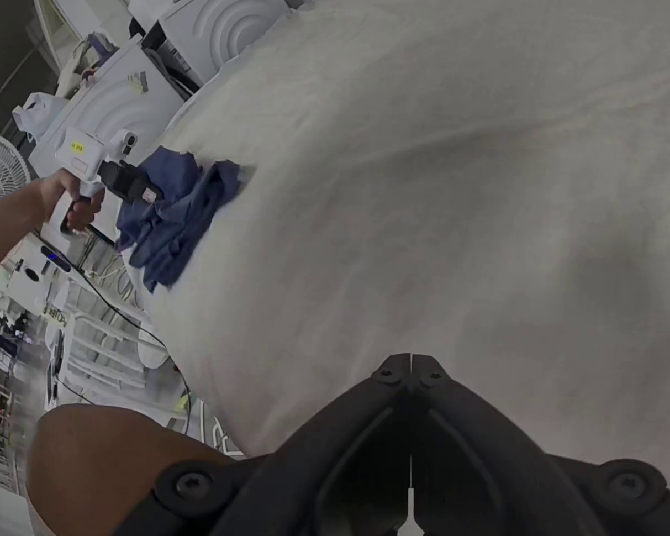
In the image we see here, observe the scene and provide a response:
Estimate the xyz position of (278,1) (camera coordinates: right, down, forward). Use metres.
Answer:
(-0.325, -1.122, 1.036)

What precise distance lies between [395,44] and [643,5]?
341 millimetres

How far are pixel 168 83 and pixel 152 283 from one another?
927 millimetres

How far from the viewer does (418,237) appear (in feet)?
0.63

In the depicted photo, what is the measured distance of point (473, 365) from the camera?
14.2 cm

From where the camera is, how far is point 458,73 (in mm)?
245

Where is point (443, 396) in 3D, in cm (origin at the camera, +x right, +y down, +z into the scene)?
(2.7, 3.6, 7.8)

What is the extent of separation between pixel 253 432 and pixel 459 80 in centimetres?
33.9

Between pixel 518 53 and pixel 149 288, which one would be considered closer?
pixel 518 53

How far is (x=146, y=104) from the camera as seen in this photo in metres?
0.89

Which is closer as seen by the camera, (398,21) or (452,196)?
(452,196)

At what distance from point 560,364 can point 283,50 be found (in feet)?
2.56

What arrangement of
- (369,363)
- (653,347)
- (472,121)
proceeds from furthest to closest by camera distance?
1. (472,121)
2. (369,363)
3. (653,347)

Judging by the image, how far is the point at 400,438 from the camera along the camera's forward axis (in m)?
0.08

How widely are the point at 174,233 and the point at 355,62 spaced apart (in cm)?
32.6

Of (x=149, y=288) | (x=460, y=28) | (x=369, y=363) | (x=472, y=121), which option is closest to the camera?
(x=369, y=363)

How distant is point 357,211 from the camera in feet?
0.76

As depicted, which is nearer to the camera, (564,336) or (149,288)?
(564,336)

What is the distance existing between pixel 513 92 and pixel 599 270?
16.8 centimetres

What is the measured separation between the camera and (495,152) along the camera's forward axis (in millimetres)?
185

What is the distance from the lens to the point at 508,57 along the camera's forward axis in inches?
8.63

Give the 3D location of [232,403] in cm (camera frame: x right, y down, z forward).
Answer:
(-8.1, 10.3, 22.4)

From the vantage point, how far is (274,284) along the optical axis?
24.7cm
